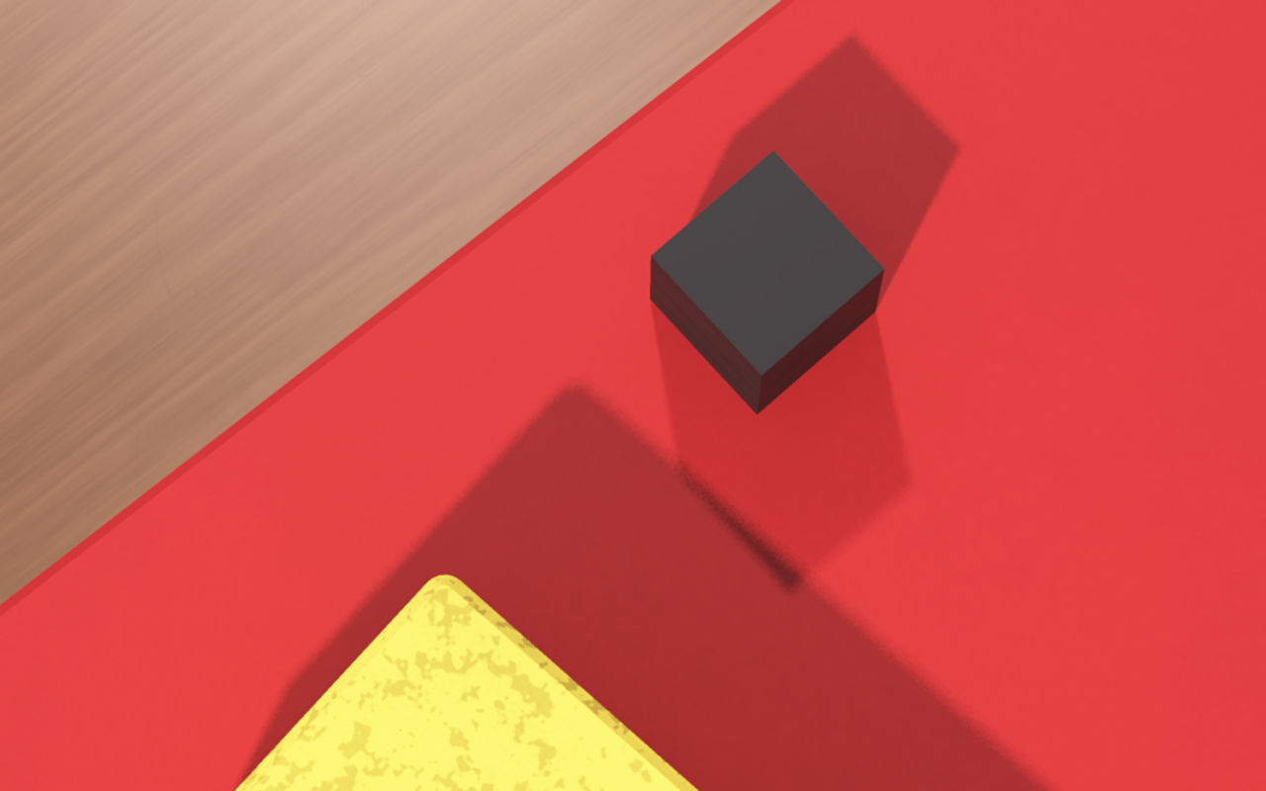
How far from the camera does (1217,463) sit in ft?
2.35

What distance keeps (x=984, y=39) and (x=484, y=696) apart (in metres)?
0.15

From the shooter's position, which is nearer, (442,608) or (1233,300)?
(442,608)

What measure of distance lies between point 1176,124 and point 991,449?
62 mm

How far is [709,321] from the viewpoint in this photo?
2.290 ft

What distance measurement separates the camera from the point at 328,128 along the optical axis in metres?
1.51

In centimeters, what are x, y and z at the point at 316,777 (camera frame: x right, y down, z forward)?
(-4.7, 5.6, 66.5)

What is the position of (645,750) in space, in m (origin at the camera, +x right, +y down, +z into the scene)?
(0.002, 0.053, 0.668)

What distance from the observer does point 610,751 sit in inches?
26.24

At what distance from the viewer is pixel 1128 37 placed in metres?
0.73

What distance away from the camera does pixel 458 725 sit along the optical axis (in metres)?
0.67

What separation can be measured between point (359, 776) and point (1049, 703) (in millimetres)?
114

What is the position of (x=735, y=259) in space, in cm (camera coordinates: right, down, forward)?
(1.6, -2.1, 69.9)

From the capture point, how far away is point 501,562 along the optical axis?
71.4 centimetres

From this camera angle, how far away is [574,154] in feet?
4.96

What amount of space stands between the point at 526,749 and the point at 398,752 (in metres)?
0.02

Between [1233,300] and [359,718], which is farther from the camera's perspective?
[1233,300]

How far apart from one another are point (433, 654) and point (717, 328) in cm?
7.0

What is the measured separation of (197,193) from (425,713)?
2.808 ft

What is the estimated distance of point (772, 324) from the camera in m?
0.70
